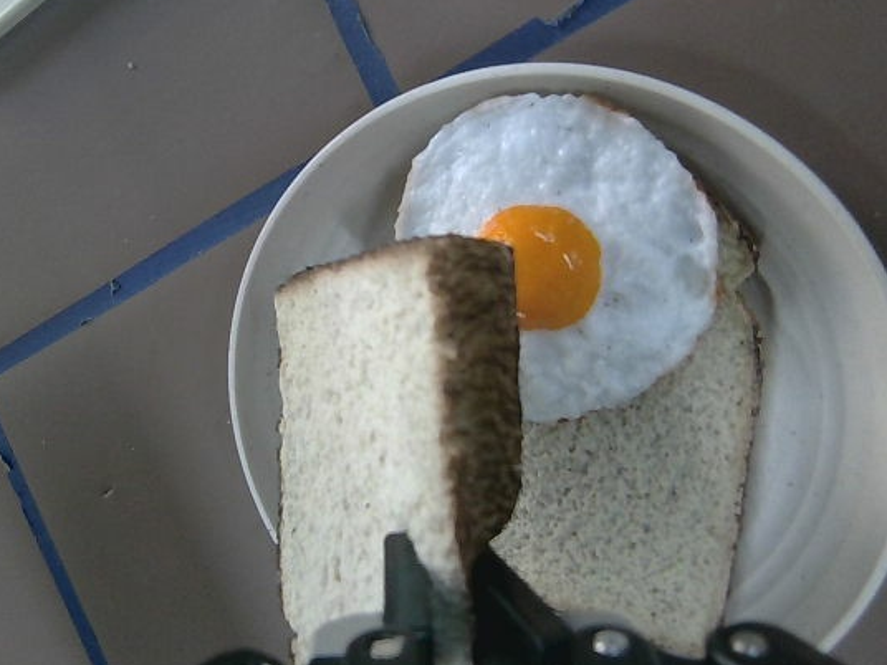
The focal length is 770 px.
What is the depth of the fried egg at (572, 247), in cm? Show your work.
Physical size ≈ 8.9 cm
Edges: (474, 108), (663, 374)
Apparent size = sqrt((663 - 474)^2 + (374 - 108)^2) = 326 px
Depth = focal length * physical size / apparent size = 770 * 8.9 / 326 = 21.0 cm
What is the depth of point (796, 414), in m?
0.212
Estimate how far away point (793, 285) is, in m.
0.208
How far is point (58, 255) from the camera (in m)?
0.321
